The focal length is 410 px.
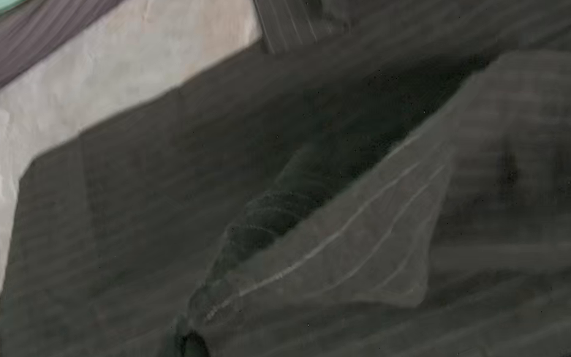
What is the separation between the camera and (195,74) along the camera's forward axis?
1.183ft

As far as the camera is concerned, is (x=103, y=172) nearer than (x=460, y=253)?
No

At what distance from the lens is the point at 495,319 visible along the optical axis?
0.870 ft

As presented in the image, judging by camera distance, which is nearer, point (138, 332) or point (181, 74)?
point (138, 332)

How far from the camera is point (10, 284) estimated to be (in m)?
0.335

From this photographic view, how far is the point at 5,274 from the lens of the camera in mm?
339

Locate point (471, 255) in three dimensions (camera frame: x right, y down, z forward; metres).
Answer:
(0.098, 0.038, 0.275)

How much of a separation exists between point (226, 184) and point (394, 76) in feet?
0.467

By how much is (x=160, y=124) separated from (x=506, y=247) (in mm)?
252

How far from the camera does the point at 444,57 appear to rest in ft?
1.045

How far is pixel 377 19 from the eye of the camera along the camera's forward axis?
34.0 cm

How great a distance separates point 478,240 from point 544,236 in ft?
0.097

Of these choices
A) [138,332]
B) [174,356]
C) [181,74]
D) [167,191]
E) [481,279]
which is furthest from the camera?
[181,74]

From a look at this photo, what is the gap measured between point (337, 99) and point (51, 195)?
0.875 ft

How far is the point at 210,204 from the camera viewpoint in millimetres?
320

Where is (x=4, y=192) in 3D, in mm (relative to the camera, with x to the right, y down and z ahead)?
(-283, 17, 369)

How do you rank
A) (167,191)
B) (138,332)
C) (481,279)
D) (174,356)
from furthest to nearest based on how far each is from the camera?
1. (167,191)
2. (138,332)
3. (481,279)
4. (174,356)

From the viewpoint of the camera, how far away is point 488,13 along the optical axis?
1.058 ft

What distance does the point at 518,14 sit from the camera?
317mm

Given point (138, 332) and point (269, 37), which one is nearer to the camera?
point (138, 332)

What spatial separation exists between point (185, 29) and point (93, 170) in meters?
0.155

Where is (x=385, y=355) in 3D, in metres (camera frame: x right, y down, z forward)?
(0.050, 0.090, 0.269)

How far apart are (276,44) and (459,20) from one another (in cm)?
13.1
